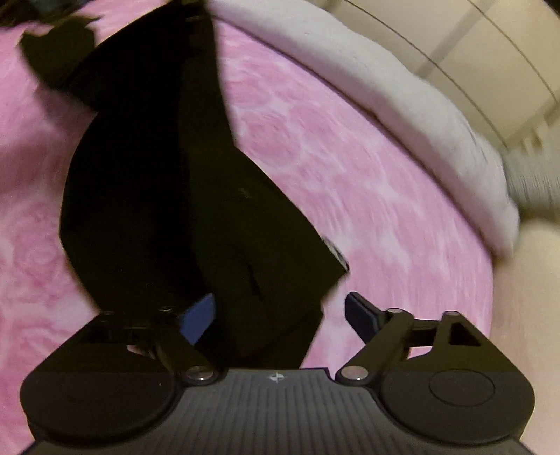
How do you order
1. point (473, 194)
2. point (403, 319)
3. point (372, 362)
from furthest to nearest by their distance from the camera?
point (473, 194) → point (403, 319) → point (372, 362)

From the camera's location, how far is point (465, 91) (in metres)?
1.260

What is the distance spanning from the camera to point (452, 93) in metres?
1.314

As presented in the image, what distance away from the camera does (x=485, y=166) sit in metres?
0.569

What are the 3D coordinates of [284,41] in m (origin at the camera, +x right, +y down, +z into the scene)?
(0.022, -0.563, 0.596)

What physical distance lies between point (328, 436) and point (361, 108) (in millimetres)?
786

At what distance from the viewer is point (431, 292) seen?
426 millimetres

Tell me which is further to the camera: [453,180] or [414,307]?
[453,180]

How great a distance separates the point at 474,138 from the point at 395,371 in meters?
0.851

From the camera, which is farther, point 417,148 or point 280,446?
point 417,148

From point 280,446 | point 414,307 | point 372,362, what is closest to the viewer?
point 280,446

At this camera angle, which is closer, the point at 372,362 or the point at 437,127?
the point at 372,362

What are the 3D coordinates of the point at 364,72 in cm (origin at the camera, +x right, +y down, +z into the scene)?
(24.6, -46.6, 60.1)

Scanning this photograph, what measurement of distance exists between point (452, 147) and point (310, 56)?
47.7 cm

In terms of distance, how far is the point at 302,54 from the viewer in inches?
23.93

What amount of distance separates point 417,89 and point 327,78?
0.983 ft

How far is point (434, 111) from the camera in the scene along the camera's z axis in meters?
0.613

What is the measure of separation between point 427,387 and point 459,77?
204.4 cm

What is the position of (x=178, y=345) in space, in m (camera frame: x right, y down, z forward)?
(-0.030, 0.033, 0.070)

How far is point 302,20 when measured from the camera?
62.2 centimetres

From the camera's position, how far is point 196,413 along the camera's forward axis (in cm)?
4.3

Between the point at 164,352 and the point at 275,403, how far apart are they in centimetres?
3.8

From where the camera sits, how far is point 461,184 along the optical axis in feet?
1.947
